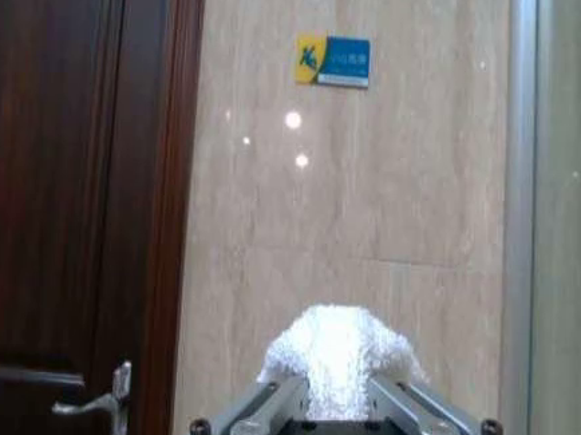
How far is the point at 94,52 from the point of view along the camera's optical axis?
0.822m

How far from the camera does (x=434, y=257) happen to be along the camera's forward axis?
2.165 ft

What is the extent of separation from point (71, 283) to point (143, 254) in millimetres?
136

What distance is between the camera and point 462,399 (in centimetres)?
63.4

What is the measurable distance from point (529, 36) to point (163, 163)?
0.586m

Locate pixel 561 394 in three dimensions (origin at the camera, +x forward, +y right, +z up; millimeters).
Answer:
(543, 351, -171)

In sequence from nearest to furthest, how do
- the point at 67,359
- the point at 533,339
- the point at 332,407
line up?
1. the point at 332,407
2. the point at 533,339
3. the point at 67,359

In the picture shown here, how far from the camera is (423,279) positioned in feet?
2.158

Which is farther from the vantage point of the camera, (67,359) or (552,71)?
(67,359)

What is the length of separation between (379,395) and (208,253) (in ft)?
1.813

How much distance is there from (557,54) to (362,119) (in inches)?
11.69

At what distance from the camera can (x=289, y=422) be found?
147mm

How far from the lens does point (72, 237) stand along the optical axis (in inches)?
31.47

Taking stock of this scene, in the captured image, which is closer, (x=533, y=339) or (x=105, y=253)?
(x=533, y=339)

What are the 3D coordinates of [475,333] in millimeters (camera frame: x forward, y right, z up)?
(643, 281, -132)

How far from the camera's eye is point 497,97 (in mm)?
679

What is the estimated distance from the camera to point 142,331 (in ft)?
2.186

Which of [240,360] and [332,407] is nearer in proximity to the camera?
[332,407]

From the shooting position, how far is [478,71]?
686 millimetres

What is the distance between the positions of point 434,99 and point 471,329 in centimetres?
27.5

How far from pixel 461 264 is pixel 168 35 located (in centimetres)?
53.0

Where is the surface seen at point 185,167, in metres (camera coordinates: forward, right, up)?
(0.684, -0.161, 0.057)

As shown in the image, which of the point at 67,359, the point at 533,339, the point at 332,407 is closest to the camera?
the point at 332,407
